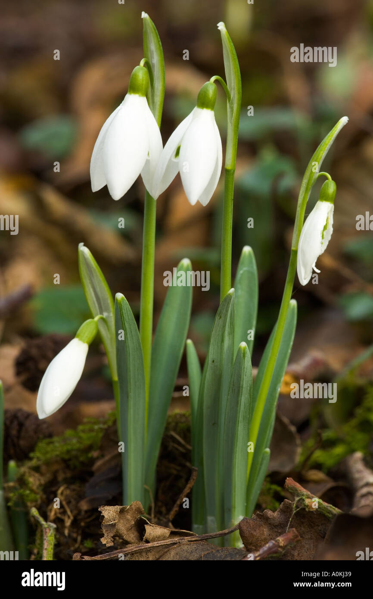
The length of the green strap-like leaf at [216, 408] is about 2.0 inches.
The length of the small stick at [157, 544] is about 1.3 inches.
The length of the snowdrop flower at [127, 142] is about 1.0 inches.
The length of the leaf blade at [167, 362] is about 2.0 inches.
